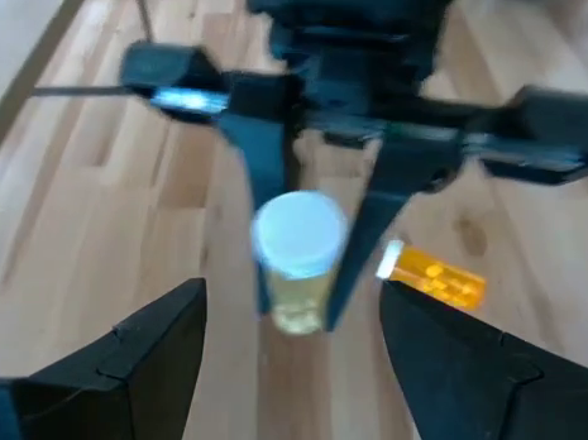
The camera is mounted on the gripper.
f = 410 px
**fingertips to the yellowish bottle at (300, 226), forward component along the gripper's pointing direction only? Reply in plain English.**
Projected onto the approach axis, the distance from the fingertips to the yellowish bottle at (300, 226) comes to 1.2 centimeters.

**fingertips to the yellow bottle at (454, 286), forward component along the gripper's pointing direction only? Reply in plain English.**
Projected onto the approach axis, the distance from the fingertips to the yellow bottle at (454, 286) comes to 14.0 centimeters.

**Is the yellow bottle at (454, 286) to your left, gripper-wise? (yes/no)**
no

